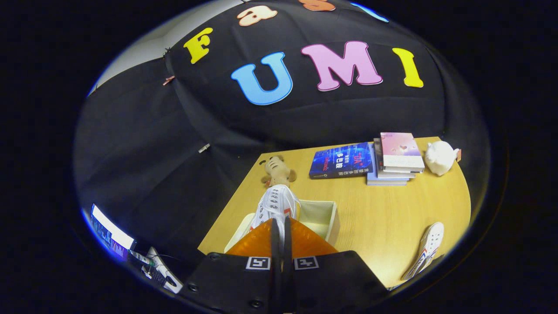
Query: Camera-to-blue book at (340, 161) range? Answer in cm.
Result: 56.8 cm.
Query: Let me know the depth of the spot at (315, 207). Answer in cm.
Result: 32.6 cm.
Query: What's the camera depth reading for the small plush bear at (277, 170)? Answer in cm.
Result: 66.6 cm.
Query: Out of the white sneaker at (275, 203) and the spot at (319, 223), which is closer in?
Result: The white sneaker at (275, 203).
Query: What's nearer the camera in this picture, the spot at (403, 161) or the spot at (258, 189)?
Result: The spot at (403, 161).
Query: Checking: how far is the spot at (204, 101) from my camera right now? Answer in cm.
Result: 85.3 cm.
